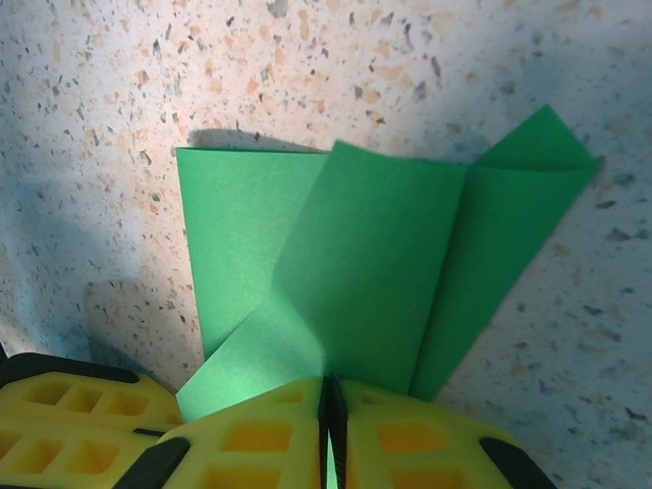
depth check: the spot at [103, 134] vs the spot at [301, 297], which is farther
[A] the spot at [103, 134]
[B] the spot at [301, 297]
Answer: A
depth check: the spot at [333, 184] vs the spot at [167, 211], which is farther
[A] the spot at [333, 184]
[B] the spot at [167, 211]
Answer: B
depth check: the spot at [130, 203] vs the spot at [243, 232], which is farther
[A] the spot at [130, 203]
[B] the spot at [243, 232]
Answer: A
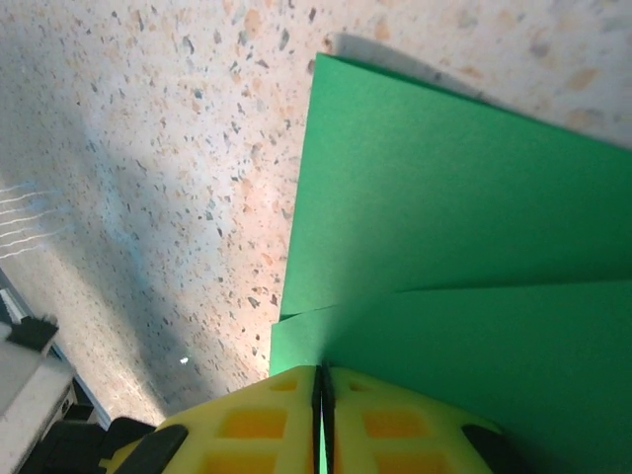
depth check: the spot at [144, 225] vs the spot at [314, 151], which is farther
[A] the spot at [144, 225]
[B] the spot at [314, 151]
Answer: A
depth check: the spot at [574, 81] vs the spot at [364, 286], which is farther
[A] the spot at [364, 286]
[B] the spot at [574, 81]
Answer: A
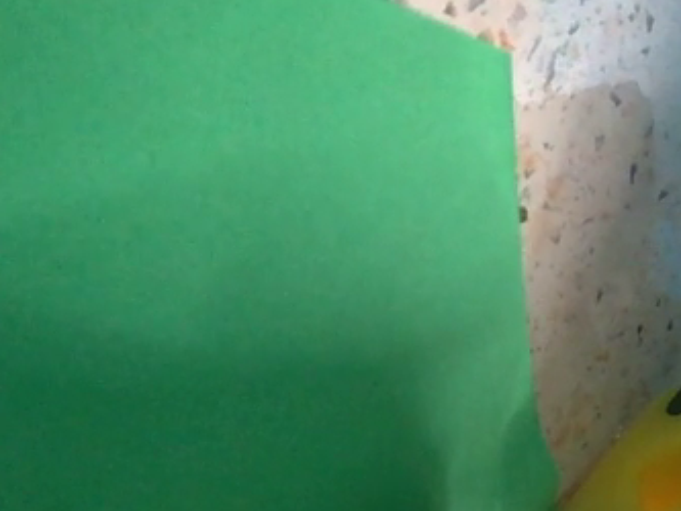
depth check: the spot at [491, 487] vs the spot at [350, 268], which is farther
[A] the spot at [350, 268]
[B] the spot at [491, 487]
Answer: B
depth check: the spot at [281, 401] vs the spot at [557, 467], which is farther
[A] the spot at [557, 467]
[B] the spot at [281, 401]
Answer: A
